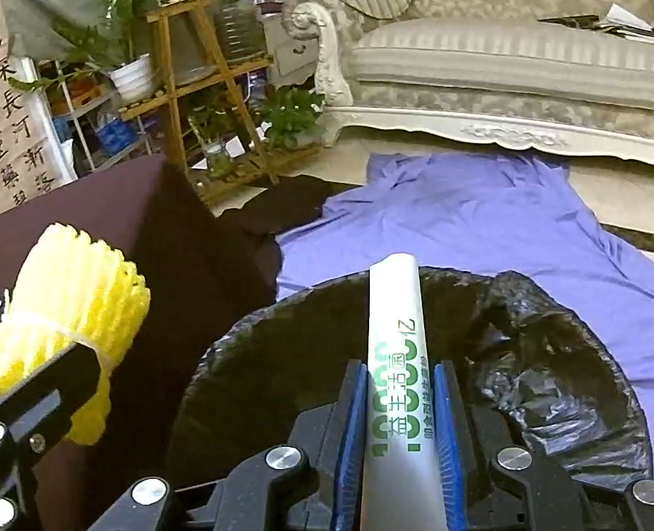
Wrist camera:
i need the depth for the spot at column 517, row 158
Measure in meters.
Close to 1.462 meters.
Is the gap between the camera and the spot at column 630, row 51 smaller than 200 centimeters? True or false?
True.
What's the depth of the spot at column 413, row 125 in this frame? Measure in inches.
62.5 inches or so.
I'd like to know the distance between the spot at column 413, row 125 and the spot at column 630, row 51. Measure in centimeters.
Straight line: 84.3 centimeters.
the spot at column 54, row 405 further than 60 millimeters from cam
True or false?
True.
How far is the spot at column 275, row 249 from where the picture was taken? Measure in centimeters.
Around 133.8 centimeters.
